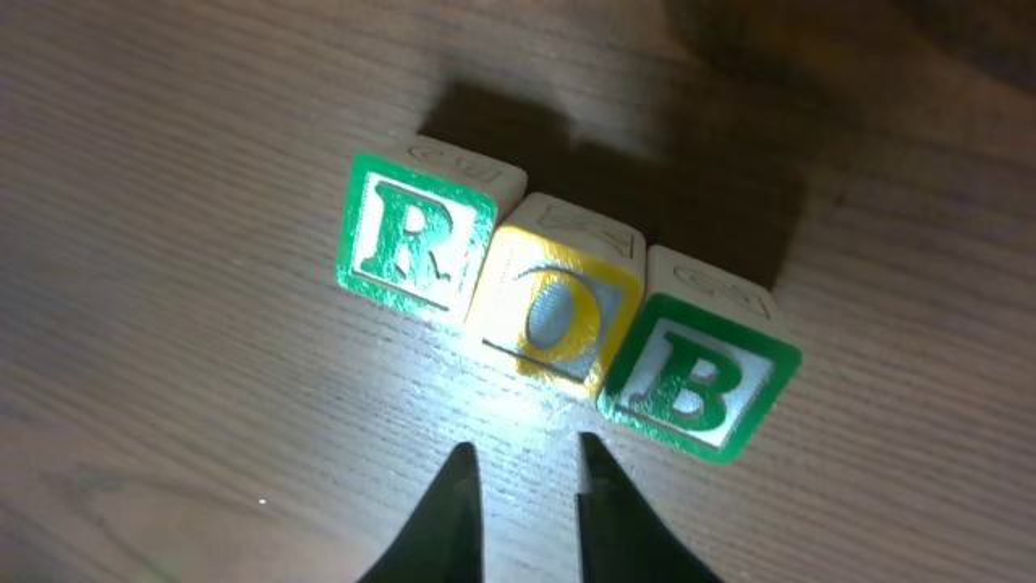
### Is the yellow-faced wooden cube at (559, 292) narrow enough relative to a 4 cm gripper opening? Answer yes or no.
Yes.

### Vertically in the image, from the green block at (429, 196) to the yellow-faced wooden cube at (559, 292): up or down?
Down.

